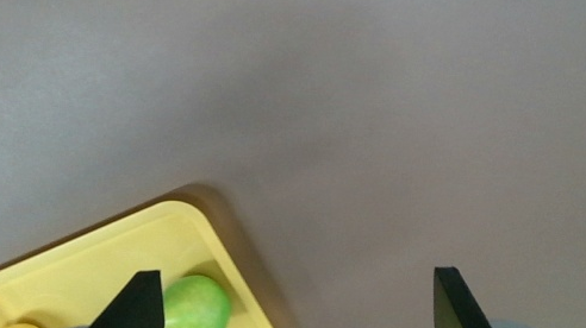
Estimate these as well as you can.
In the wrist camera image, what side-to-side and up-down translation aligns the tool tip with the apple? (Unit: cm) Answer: Left by 13 centimeters, then down by 19 centimeters.
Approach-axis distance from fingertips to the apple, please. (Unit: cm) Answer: About 29 centimeters.
